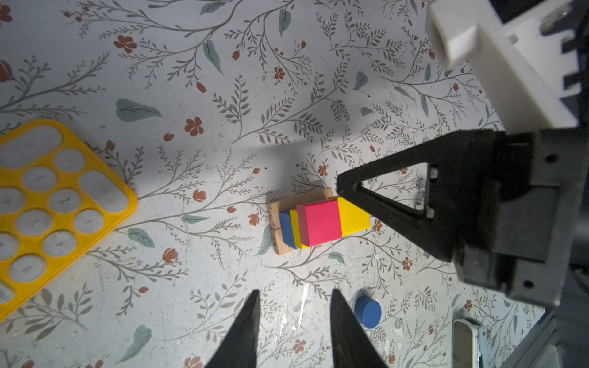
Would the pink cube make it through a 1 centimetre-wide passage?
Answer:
no
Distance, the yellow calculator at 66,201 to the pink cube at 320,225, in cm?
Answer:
18.3 centimetres
